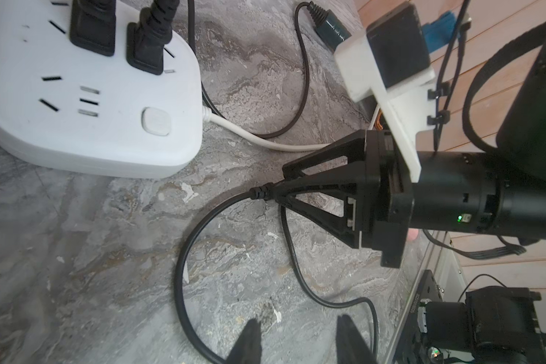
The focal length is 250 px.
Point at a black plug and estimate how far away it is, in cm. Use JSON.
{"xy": [92, 28], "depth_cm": 12.5}
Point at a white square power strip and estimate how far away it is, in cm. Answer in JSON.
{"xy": [80, 113], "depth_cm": 12.1}
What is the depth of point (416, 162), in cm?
15.3
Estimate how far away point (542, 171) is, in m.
0.135
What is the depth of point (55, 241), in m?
0.126
